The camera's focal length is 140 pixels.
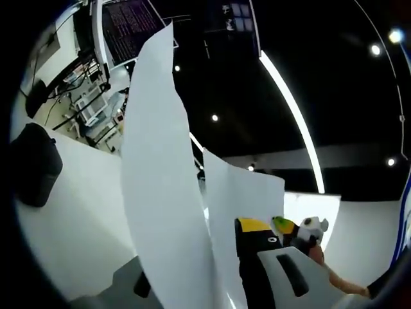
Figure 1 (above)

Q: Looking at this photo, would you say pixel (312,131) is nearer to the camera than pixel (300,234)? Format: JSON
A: {"estimate": false}
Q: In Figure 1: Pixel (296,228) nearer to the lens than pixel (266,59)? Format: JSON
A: {"estimate": true}
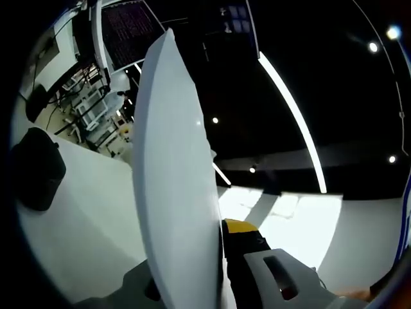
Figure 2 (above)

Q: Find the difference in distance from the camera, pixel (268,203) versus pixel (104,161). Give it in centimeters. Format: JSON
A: {"estimate_cm": 297}
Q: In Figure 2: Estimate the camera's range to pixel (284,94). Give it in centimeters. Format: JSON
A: {"estimate_cm": 147}
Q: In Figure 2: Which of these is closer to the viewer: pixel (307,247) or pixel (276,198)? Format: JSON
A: {"estimate": "pixel (307,247)"}
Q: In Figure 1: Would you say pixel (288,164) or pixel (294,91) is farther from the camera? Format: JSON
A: {"estimate": "pixel (288,164)"}
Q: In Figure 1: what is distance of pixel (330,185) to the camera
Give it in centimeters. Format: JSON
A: {"estimate_cm": 213}
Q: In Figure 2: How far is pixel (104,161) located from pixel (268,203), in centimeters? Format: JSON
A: {"estimate_cm": 367}
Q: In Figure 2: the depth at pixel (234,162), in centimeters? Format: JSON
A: {"estimate_cm": 399}
